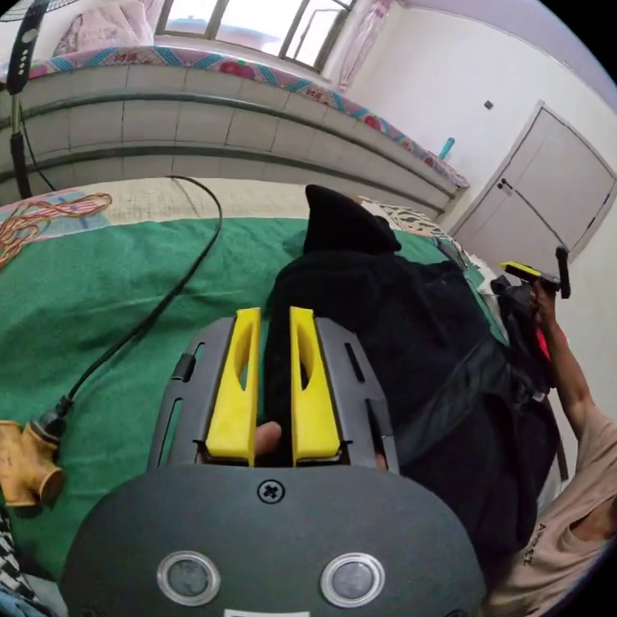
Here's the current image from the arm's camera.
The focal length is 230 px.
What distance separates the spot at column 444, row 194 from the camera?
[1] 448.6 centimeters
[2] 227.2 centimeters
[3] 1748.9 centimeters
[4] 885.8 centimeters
2
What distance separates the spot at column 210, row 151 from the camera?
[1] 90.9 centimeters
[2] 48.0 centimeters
1
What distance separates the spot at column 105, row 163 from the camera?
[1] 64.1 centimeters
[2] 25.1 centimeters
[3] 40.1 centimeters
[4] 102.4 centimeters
1
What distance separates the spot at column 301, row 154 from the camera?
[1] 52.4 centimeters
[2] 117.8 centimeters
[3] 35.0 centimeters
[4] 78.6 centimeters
2
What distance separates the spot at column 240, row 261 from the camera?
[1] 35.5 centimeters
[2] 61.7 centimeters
1
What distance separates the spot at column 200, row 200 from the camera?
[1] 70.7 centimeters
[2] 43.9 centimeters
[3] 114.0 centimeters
2
